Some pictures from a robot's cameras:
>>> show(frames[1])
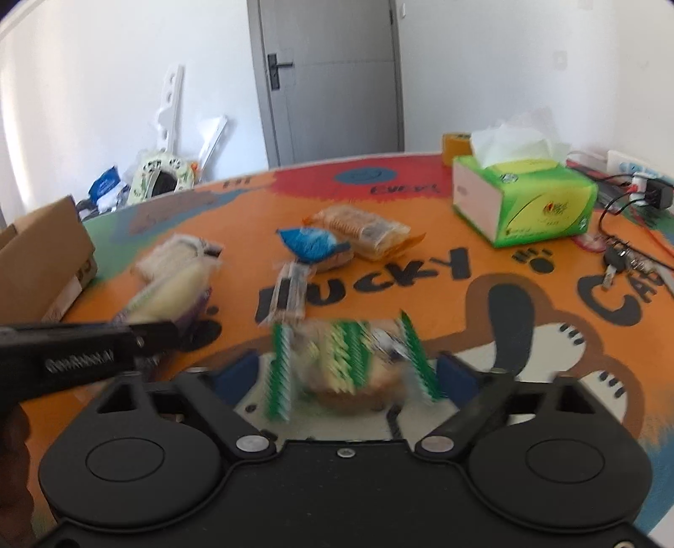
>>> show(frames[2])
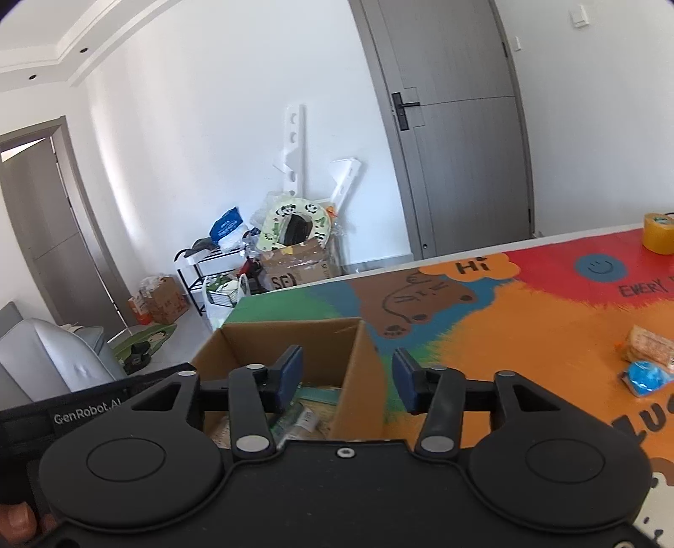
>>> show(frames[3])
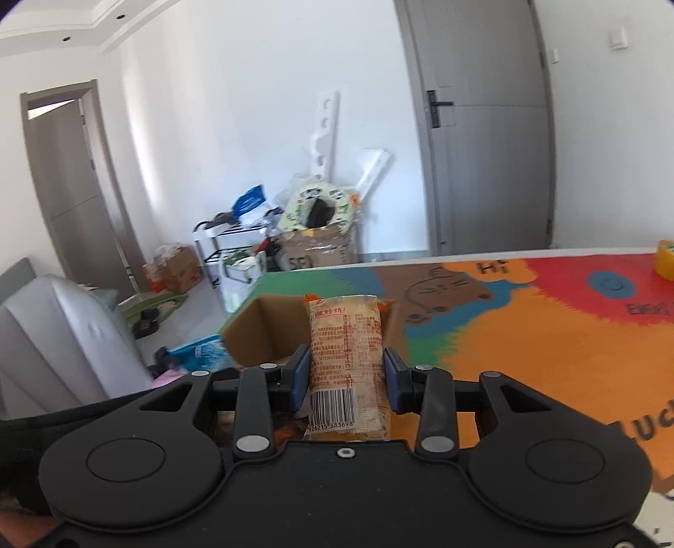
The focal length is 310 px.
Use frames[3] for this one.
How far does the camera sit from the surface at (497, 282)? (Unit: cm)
45.3

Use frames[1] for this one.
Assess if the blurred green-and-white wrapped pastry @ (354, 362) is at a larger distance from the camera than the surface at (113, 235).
no

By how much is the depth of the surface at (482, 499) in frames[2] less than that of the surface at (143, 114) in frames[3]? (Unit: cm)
181.4

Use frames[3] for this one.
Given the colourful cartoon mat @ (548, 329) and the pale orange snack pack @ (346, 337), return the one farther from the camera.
colourful cartoon mat

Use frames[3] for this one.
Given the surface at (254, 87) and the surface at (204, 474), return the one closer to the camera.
surface at (204, 474)

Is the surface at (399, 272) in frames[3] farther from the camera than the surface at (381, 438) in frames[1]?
yes

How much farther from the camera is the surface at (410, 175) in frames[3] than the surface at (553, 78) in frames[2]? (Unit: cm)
77.6

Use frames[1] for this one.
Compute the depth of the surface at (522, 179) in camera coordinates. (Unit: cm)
22.6

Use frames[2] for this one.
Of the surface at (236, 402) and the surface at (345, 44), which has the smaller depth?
surface at (236, 402)

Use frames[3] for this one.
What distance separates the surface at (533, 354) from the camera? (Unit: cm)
31.0

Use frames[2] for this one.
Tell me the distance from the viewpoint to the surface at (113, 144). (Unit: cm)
180.0

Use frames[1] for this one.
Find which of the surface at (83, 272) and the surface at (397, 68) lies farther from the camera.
surface at (397, 68)

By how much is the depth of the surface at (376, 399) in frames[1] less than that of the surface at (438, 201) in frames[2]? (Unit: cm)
166.4

